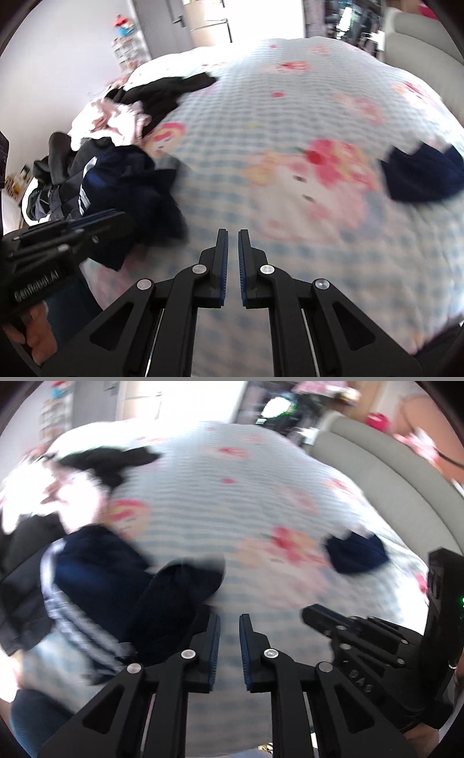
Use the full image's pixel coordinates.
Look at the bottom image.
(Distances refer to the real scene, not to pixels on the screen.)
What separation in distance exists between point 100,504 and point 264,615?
12.53 inches

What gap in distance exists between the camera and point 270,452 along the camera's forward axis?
2.385 ft

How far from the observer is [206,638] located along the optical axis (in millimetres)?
92

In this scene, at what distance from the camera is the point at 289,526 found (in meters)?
0.394

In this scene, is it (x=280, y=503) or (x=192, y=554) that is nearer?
(x=192, y=554)

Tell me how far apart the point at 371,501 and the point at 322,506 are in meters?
0.453

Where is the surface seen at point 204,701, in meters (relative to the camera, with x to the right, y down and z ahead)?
(-0.026, 0.142, 0.158)

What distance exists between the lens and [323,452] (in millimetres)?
948

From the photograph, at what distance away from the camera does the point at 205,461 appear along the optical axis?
0.523 meters

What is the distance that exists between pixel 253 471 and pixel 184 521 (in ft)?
1.314

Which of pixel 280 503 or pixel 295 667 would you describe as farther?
pixel 280 503

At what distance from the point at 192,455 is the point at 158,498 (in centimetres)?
33.6

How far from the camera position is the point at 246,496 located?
1.396 feet

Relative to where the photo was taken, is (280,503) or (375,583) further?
(280,503)

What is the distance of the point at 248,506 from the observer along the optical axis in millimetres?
397

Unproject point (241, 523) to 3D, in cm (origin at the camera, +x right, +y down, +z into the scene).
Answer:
(2.8, -10.0, 35.0)

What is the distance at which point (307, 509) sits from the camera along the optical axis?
0.484 m
